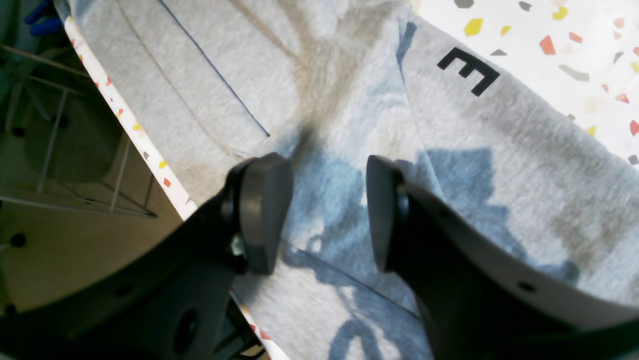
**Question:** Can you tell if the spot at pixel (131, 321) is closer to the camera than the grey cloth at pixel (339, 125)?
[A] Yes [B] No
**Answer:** [A]

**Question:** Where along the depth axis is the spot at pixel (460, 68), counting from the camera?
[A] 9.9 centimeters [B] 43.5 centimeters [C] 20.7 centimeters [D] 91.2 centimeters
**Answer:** [C]

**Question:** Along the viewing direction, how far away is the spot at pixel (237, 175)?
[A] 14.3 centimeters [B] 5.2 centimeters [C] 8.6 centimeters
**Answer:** [C]

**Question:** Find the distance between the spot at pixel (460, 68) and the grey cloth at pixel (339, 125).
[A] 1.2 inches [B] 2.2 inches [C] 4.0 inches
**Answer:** [C]

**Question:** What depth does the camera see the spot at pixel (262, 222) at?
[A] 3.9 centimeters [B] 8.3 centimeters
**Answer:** [B]

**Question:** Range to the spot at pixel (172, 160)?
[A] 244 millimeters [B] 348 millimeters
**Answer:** [A]

